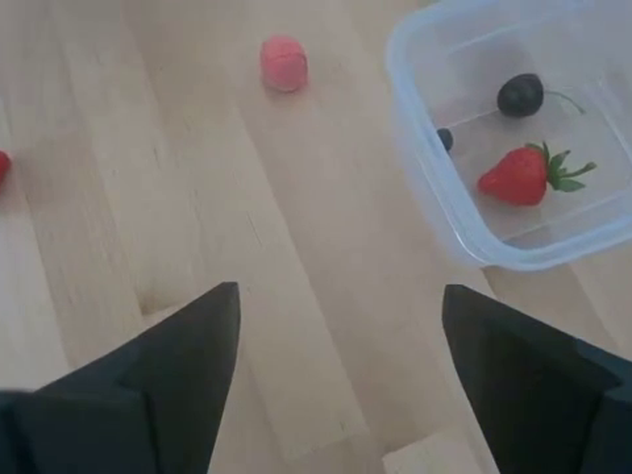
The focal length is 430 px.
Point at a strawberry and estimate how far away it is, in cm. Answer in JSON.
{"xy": [515, 182], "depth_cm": 24.1}
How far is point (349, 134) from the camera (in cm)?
27.0
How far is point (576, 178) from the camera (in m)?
0.26
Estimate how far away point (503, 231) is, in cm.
25.1
